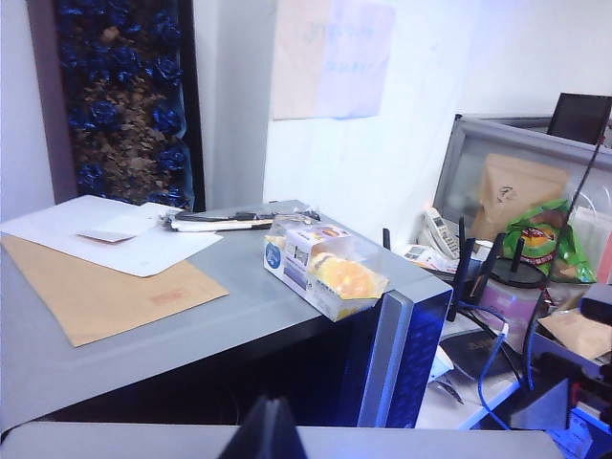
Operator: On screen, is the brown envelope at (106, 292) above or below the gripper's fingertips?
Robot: Above
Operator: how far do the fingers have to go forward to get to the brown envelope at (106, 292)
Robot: 26.3 cm
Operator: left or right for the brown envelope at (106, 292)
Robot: Left
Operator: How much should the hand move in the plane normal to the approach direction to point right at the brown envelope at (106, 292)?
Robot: 18.8 cm left / 16.9 cm down
